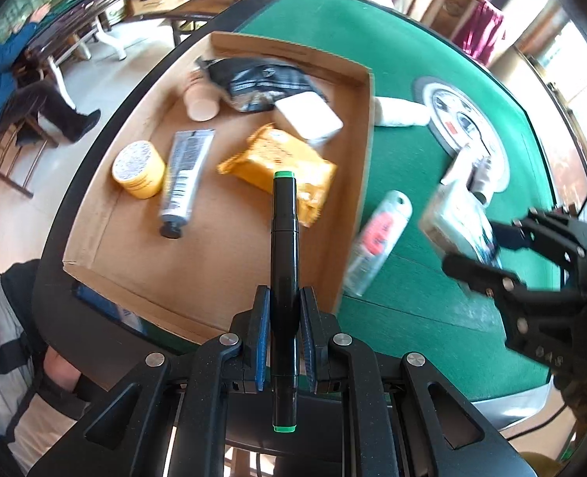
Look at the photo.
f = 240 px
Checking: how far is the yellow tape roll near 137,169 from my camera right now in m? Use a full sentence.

The z-distance from the camera to the yellow tape roll near 137,169 is 0.152 meters.

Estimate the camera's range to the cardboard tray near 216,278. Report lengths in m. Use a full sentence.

The cardboard tray near 216,278 appears at a camera distance of 0.174 meters.

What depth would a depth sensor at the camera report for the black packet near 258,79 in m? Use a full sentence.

Relative to the camera, the black packet near 258,79 sits at a depth of 0.184 meters.

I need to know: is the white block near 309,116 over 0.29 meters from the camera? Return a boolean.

false

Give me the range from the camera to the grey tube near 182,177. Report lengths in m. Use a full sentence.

The distance from the camera to the grey tube near 182,177 is 0.176 meters.

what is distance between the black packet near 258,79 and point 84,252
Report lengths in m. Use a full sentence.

Going straight from the black packet near 258,79 to point 84,252 covers 0.216 meters.

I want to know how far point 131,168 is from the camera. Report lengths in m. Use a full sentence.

Measured from the camera, point 131,168 is 0.152 meters away.

